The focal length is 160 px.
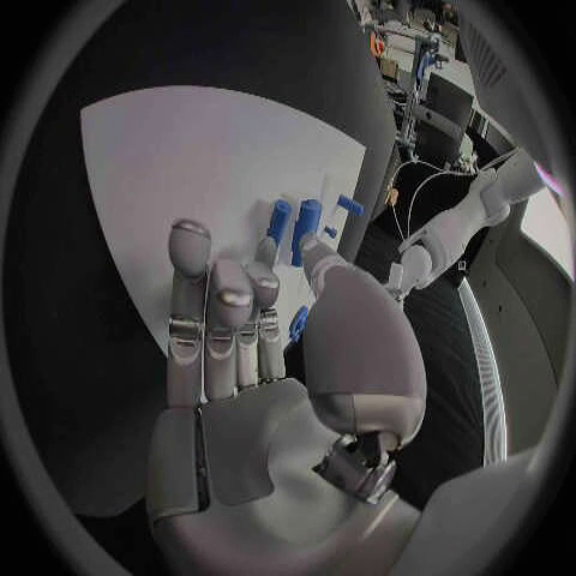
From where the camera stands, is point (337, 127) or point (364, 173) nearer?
point (337, 127)

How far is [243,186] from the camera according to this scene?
11.2cm

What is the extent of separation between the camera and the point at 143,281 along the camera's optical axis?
0.08 m

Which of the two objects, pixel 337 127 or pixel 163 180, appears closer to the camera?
pixel 163 180

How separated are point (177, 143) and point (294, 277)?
0.695 feet

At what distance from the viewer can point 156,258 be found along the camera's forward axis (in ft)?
0.27

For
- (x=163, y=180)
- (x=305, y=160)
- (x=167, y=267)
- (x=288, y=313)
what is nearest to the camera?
(x=163, y=180)

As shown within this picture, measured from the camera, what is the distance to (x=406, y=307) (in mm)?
1255

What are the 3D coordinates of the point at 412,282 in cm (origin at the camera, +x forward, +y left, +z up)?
(33.4, -32.9, 1.0)

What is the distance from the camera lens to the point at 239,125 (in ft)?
0.28

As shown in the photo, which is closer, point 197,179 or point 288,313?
point 197,179

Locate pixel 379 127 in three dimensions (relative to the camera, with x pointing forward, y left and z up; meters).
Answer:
(0.273, -0.233, 0.308)

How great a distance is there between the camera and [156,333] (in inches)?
3.99

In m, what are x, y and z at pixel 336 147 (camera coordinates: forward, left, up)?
(0.178, -0.072, 0.151)

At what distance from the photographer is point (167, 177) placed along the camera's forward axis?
6.8 centimetres

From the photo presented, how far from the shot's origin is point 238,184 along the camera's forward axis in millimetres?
108

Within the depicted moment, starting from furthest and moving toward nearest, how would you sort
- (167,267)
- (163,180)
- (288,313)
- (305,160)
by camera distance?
(288,313), (305,160), (167,267), (163,180)

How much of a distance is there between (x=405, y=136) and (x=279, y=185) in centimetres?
124.2

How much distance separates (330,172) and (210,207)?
0.556 feet

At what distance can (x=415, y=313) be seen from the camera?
123.7 cm

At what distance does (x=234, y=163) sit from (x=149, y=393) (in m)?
0.18

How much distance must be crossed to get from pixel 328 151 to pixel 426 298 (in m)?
2.03

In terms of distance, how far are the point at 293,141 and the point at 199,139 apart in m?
0.09
